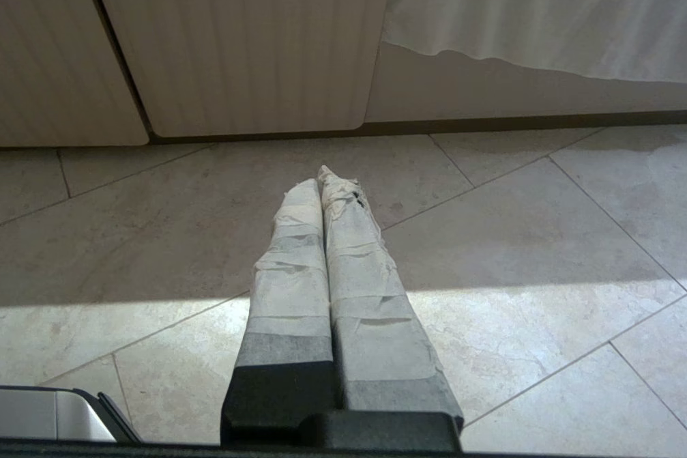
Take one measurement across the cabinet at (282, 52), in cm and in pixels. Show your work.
Actual size ≈ 41.8 cm
Edges: (123, 52), (376, 52)
Size in pixels = 376 - 123 = 253 px
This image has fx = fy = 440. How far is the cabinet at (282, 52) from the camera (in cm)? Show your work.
Depth = focal length × actual size / size in pixels = 440 × 41.8 / 253 = 72.7 cm
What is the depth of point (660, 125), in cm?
95.5
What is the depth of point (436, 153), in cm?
92.0
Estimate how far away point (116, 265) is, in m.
0.80
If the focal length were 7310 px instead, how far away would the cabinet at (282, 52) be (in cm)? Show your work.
Depth = focal length × actual size / size in pixels = 7310 × 41.8 / 253 = 1207.7 cm
